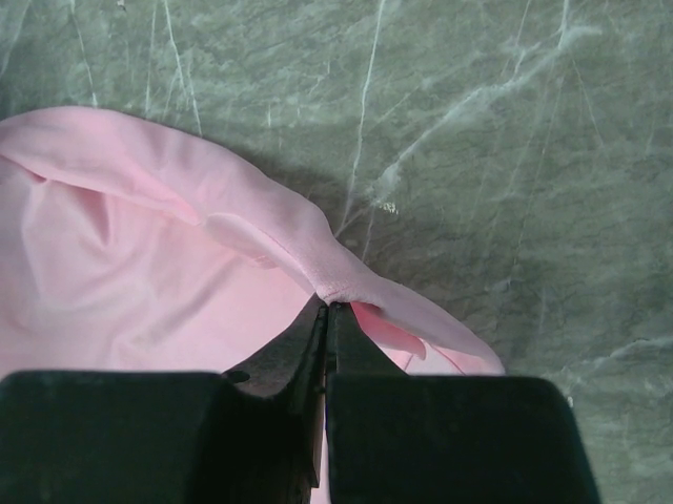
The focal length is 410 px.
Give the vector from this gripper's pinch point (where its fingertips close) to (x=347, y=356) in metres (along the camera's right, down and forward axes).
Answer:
(0.006, 0.004, -0.063)

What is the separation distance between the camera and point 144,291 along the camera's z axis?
0.356m

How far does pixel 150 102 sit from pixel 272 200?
6.60 inches

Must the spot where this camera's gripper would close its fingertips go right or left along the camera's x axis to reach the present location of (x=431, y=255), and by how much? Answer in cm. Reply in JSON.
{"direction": "right", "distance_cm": 6.4}

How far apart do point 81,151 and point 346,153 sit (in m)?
0.242

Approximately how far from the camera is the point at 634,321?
0.244 meters

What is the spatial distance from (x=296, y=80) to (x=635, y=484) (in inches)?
13.70

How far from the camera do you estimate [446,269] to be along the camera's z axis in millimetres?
279

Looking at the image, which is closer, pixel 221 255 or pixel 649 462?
pixel 649 462

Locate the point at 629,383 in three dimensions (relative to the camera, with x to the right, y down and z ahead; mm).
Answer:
(171, 81, 246)

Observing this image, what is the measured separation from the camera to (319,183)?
30.6 centimetres

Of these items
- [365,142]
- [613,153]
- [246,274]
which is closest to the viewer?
[613,153]

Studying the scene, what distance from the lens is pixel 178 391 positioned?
33 mm

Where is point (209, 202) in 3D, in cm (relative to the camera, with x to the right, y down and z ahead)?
(-9.9, -3.5, 30.3)

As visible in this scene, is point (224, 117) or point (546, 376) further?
point (224, 117)

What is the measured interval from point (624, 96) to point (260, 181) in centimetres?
23.8

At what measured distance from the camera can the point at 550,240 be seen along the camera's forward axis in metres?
0.257

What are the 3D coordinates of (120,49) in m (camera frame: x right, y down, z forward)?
(-0.199, -0.178, 0.363)

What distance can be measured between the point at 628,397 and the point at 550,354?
4.9 cm

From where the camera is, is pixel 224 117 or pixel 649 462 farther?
pixel 224 117

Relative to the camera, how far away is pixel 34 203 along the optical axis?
1.237ft

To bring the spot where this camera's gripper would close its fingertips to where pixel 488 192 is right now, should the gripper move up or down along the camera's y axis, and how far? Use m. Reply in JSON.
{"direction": "up", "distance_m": 0.056}

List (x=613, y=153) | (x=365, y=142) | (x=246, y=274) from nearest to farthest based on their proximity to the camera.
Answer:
1. (x=613, y=153)
2. (x=365, y=142)
3. (x=246, y=274)

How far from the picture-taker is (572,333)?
0.836 feet

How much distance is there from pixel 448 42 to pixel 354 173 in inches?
4.17

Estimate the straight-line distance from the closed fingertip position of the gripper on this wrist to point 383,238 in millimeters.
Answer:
149

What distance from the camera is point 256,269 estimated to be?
1.074 ft
